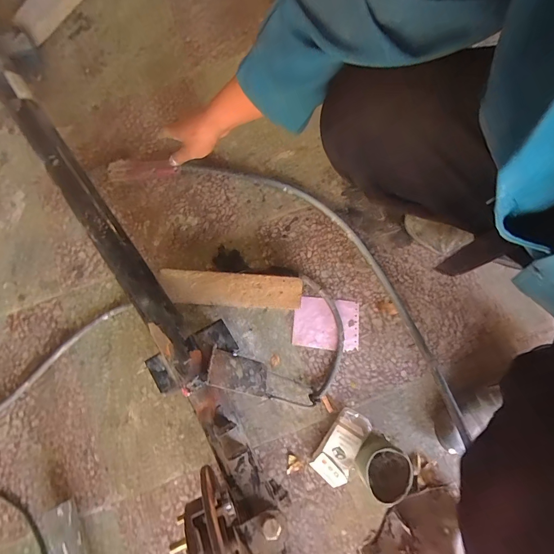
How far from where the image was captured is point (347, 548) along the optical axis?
0.58 meters

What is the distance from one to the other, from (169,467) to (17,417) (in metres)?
0.31

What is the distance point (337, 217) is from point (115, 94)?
0.59 m

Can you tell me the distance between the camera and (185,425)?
62.5 centimetres

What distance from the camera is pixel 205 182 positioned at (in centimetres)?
72.5

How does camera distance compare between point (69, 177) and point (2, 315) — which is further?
point (2, 315)

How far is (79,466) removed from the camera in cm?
61.5

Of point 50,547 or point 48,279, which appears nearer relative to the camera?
point 50,547

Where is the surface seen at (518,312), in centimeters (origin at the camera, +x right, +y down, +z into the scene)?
(47.0, 6.9, 65.3)

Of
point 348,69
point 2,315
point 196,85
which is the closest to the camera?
point 348,69

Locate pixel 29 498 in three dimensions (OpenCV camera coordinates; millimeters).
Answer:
(-446, 400, 605)

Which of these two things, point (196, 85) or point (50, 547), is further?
point (196, 85)

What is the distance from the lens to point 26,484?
2.002 ft

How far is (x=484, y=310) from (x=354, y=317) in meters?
0.25

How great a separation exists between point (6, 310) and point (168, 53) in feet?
2.21

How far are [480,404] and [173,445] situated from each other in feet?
1.80

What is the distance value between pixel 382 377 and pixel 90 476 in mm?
567

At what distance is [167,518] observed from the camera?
1.961 feet

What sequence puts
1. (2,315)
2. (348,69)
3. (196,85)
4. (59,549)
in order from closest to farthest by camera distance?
(348,69) < (59,549) < (2,315) < (196,85)

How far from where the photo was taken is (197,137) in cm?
58.4

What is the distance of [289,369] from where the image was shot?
0.65 metres

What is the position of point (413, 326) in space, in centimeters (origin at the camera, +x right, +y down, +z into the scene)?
(25.5, 9.3, 62.7)

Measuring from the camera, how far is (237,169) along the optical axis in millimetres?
717
